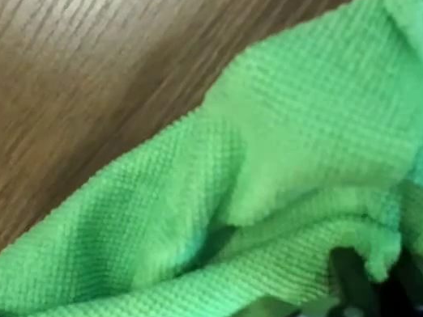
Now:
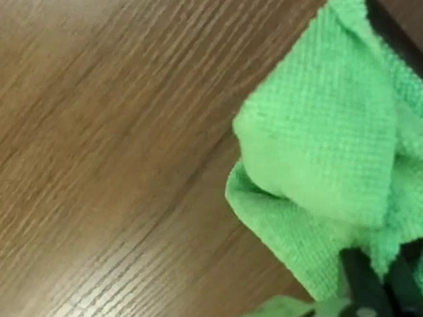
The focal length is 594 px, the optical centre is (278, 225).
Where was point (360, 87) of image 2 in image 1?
moved
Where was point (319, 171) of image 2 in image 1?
moved
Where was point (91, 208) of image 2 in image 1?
out of view
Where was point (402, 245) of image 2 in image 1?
moved
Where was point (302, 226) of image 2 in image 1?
moved
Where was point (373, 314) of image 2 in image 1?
on the gripper
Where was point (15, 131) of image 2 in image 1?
hidden
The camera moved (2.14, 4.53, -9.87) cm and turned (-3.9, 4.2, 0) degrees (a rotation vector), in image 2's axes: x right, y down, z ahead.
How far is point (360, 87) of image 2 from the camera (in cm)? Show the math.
Same point in image 1: it moved, so can't triangulate
Depth by eye ~ 15.0 cm
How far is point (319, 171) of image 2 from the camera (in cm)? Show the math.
Same point in image 1: it moved, so can't triangulate
Depth by eye ~ 15.3 cm
